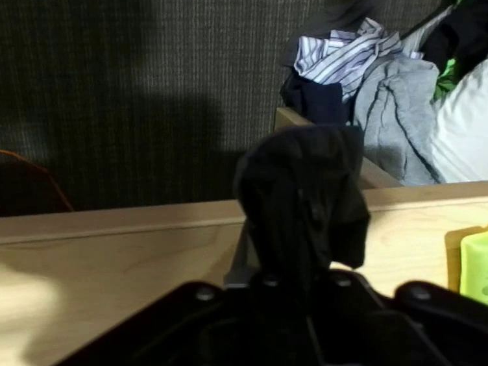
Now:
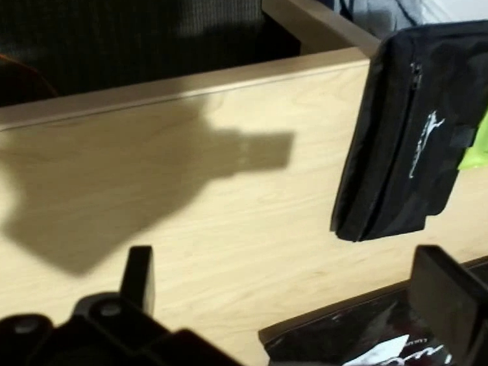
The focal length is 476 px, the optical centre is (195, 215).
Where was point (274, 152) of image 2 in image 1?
hidden
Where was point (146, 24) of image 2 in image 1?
[160, 138]
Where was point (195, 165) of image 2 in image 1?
hidden
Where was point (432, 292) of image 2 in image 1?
on the gripper
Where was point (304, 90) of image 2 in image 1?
hidden
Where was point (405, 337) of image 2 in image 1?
out of view
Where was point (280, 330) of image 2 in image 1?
out of view
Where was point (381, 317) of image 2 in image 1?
out of view
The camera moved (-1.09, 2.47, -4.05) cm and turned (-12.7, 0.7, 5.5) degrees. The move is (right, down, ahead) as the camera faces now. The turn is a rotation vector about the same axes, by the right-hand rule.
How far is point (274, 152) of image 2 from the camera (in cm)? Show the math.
In image 1: hidden, so can't triangulate
Estimated depth ≈ 33.9 cm
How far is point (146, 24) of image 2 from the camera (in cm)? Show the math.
In image 1: (160, 138)
Lens distortion: small
Corrected for the turn = (160, 138) rotated by (12.7, -0.7, -5.5) degrees = (139, 28)
Disparity in x = 139 - 146 = -7 px, too small to triangulate
Estimated depth ≈ 102.9 cm
